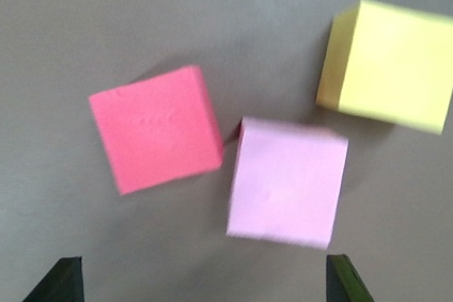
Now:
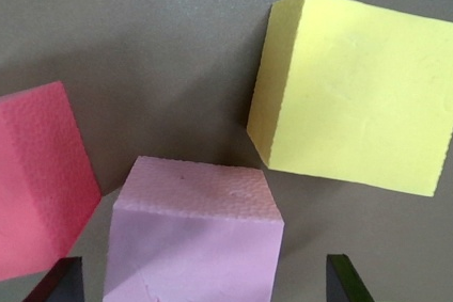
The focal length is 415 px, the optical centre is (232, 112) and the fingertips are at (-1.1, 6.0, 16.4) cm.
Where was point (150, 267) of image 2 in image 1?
[265, 170]
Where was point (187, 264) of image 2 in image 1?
[287, 169]
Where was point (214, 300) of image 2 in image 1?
[303, 192]
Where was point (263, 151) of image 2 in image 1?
[334, 98]
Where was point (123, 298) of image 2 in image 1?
[247, 191]
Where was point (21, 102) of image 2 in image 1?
[196, 70]
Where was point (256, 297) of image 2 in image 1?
[330, 189]
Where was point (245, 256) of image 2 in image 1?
[323, 164]
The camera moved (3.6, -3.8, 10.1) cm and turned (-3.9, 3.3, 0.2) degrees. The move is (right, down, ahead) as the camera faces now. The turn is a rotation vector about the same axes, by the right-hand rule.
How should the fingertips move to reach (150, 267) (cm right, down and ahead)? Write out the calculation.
In image 1: (265, 170)
Lens distortion: small
Without the rotation = (265, 170) rotated by (3.9, -3.3, -0.2) degrees = (241, 141)
Parallax in y = 141 − 267 = -126 px
Pixels from centre = 141 − 112 = 29 px
Depth = (focal length × move down − pixels from centre × move ahead) ÷ parallax = (415 × (-3.8) − 29 × 10.1) ÷ (-126) = (-1577 − 292.9) ÷ (-126) = -1869.9 ÷ (-126) = 14.8 cm
Right of the camera = (x − centre x) × depth ÷ focal length = (150 − 232) × 14.8 ÷ 415 = -2.9 cm
Down from the camera = (y − centre y) × depth ÷ focal length = (267 − 112) × 14.8 ÷ 415 = 5.5 cm
Offset = (right, down, depth) − fingertips = (-2.9, 5.5, 14.8) − (-1.1, 6.0, 16.4) = (-1.8, -0.5, -1.6) cm
Between the fingers? yes
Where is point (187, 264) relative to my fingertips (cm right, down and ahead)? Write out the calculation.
In image 1: (287, 169)
Lens distortion: small
Without the rotation = (287, 169) rotated by (3.9, -3.3, -0.2) degrees = (263, 140)
Parallax in y = 140 − 264 = -124 px
Pixels from centre = 140 − 112 = 28 px
Depth = (focal length × move down − pixels from centre × move ahead) ÷ parallax = (415 × (-3.8) − 28 × 10.1) ÷ (-124) = (-1577 − 282.8) ÷ (-124) = -1859.8 ÷ (-124) = 15.0 cm
Right of the camera = (x − centre x) × depth ÷ focal length = (187 − 232) × 15.0 ÷ 415 = -1.6 cm
Down from the camera = (y − centre y) × depth ÷ focal length = (264 − 112) × 15.0 ÷ 415 = 5.5 cm
Offset = (right, down, depth) − fingertips = (-1.6, 5.5, 15.0) − (-1.1, 6.0, 16.4) = (-0.5, -0.5, -1.4) cm
Between the fingers? yes
